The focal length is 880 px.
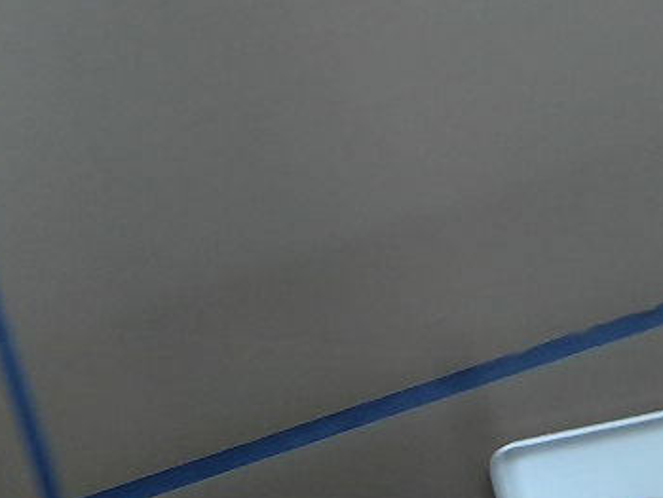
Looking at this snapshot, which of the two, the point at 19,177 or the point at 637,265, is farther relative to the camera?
the point at 19,177

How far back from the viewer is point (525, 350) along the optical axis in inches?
16.49

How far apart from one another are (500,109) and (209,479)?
226 millimetres

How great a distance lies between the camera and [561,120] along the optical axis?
42.3 cm

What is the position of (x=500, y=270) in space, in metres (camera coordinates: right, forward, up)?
(0.081, 0.422, -0.010)

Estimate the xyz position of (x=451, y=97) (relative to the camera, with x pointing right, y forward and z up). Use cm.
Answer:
(5.9, 42.8, 7.4)

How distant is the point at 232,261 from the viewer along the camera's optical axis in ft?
1.419

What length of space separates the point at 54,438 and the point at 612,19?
0.338 meters

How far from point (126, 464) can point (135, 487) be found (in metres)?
0.012

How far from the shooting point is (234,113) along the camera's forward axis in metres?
0.436

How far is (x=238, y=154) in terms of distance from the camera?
0.435 metres

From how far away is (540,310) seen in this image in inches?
16.50

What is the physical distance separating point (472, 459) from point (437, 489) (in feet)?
0.070

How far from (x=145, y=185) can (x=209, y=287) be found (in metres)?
0.060

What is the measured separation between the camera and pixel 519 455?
416mm

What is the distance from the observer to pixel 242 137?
1.429 ft

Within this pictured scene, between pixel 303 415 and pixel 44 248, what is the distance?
15.0 centimetres

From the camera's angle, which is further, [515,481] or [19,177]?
[19,177]

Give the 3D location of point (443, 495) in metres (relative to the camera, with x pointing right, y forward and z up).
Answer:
(0.053, 0.419, -0.115)

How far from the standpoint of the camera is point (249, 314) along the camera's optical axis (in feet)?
1.413
